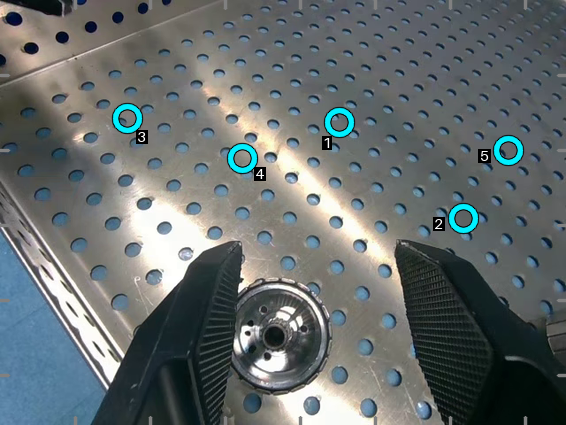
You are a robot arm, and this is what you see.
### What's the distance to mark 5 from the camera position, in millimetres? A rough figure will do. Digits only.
216

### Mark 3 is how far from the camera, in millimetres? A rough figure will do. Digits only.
185

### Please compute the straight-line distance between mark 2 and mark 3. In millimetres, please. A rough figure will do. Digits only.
188

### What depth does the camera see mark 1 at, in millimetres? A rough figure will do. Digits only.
206

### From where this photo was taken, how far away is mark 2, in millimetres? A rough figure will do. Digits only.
189

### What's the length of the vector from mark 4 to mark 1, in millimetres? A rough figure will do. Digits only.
63

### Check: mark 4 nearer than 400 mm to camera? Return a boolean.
True

